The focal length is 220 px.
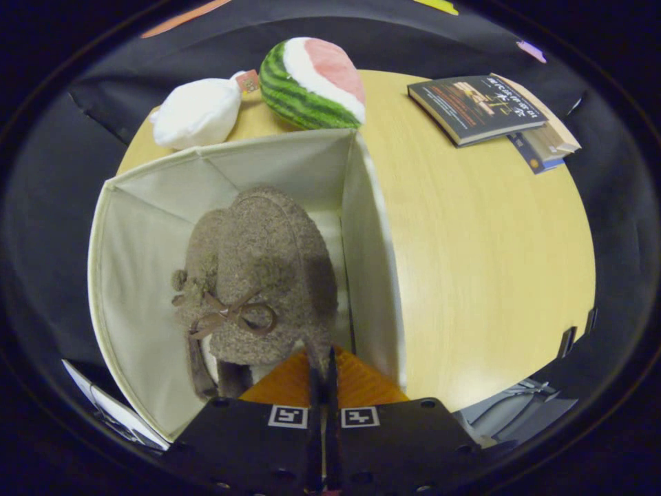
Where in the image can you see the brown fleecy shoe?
(257,275)

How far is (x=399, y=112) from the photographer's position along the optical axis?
323 millimetres

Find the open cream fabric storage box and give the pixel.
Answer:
(146, 275)

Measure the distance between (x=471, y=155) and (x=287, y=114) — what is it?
0.322 meters

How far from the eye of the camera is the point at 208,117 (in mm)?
215

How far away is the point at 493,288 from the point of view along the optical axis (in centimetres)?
25.2

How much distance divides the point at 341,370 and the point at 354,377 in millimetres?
11

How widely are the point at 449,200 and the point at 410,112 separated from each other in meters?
0.222

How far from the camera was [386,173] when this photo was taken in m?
0.287

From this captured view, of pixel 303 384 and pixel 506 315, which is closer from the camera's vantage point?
pixel 303 384

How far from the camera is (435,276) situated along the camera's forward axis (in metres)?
0.256

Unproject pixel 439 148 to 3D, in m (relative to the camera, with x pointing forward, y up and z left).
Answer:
(0.306, 0.194, -0.184)

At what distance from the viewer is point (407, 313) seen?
24.6 centimetres

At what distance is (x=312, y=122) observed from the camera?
23.0 centimetres

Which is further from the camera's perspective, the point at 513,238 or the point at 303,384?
the point at 513,238

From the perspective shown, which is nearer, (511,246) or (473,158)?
(511,246)

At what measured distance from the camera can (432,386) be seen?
218 mm

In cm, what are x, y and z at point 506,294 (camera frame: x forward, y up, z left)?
(25.0, -7.9, -26.7)

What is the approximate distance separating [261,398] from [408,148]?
37.7cm
